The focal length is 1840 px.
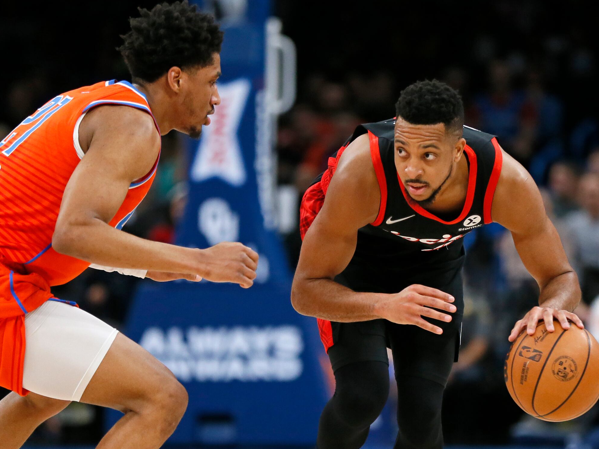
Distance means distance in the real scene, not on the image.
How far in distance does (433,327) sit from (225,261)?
746 mm

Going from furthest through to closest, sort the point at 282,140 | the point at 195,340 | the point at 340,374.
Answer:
the point at 282,140
the point at 195,340
the point at 340,374

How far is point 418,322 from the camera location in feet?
19.8

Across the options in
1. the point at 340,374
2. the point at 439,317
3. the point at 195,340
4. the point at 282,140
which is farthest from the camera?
the point at 282,140

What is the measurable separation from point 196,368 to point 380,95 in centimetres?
913

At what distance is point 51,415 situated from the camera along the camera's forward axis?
6977 millimetres

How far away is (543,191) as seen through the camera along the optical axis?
698 inches

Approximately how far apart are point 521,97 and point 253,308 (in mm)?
7892

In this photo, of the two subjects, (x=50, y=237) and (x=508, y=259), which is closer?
(x=50, y=237)

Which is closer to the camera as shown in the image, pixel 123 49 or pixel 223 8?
pixel 123 49

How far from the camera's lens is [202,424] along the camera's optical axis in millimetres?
15113

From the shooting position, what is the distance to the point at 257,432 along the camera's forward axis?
14.7 meters

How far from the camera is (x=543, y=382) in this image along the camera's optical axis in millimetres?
6604

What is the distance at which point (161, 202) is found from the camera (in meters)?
17.4

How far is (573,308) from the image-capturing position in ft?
23.4

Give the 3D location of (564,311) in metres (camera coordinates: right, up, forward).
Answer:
(0.95, -0.31, 6.61)

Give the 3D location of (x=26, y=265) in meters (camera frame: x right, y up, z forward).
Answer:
(-0.96, -0.14, 6.42)

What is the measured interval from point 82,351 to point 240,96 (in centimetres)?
892

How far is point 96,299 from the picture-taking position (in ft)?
52.8

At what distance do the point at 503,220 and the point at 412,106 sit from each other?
697 mm

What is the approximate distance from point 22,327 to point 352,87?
17899 mm

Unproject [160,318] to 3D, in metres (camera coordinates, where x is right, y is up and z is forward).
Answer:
(-1.14, -0.77, 14.97)

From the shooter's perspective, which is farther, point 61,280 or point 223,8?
point 223,8
